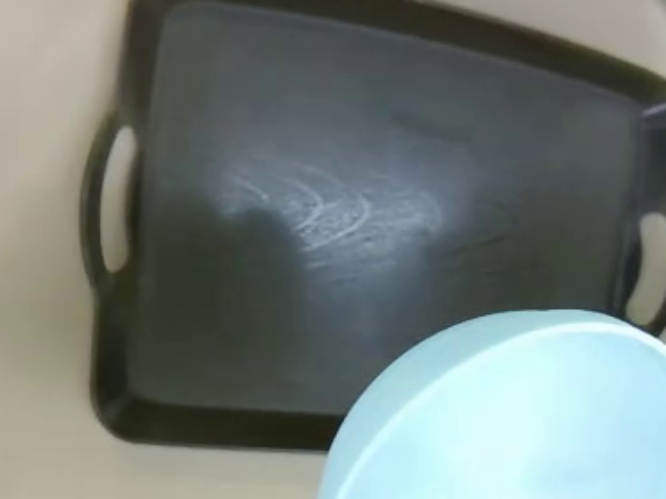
the point at (x=2, y=285) vs the point at (x=265, y=329), which is further away
The point at (x=265, y=329).

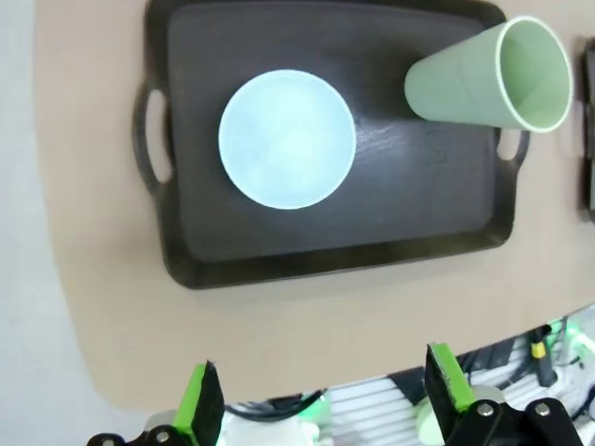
the point at (x=330, y=199) vs the point at (x=461, y=193), which is further away
The point at (x=461, y=193).

